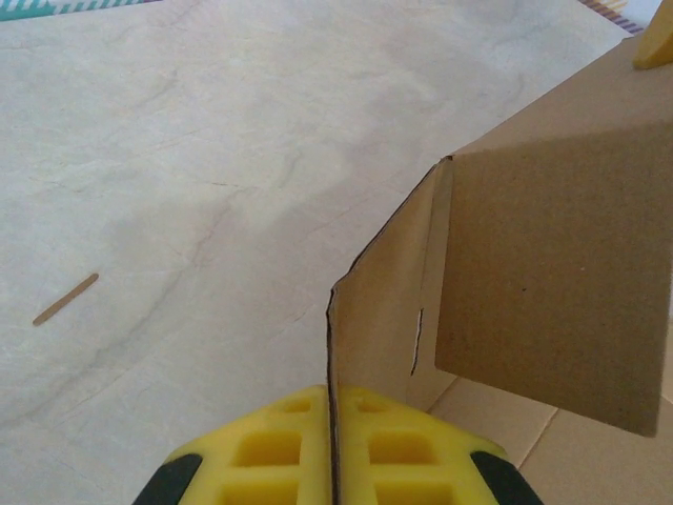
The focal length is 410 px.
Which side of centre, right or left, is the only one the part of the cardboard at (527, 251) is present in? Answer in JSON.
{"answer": "right"}
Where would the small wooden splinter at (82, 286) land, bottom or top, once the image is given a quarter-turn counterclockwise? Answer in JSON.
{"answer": "bottom"}
